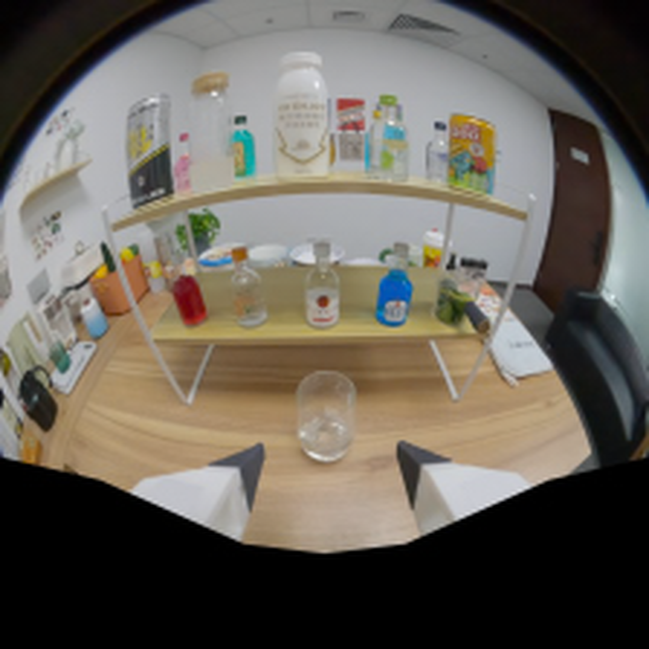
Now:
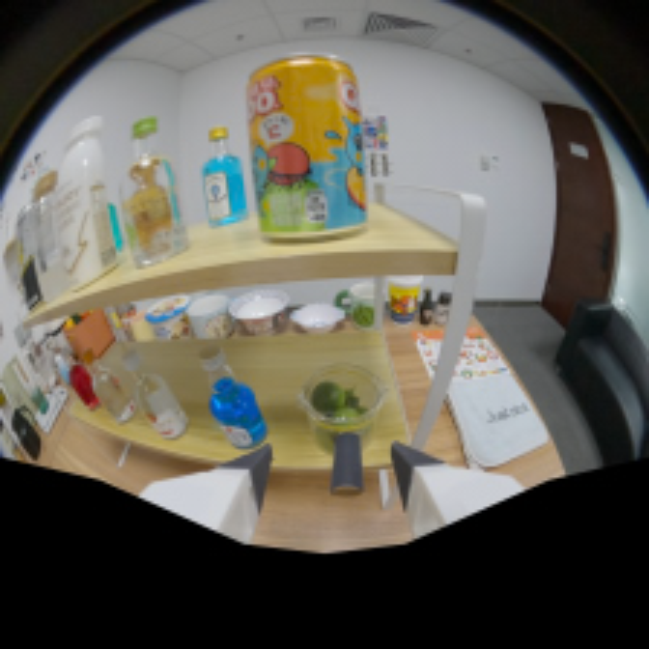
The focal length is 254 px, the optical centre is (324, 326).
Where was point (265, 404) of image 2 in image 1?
hidden
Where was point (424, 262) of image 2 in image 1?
[517, 213]
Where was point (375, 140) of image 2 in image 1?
hidden
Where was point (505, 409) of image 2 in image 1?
[519, 342]
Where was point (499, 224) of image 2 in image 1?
hidden
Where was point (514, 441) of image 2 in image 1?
[529, 362]
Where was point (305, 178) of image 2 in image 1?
[484, 172]
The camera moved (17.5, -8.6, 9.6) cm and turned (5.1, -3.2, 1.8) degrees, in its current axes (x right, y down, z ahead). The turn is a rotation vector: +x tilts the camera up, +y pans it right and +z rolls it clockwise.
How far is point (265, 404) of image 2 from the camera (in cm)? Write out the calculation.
Same point in image 1: hidden, so can't triangulate
Depth ≈ 24.8 cm
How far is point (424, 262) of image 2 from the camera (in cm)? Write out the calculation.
Same point in image 1: (517, 213)
Lens distortion: too large to triangulate
Depth ≈ 9.2 cm
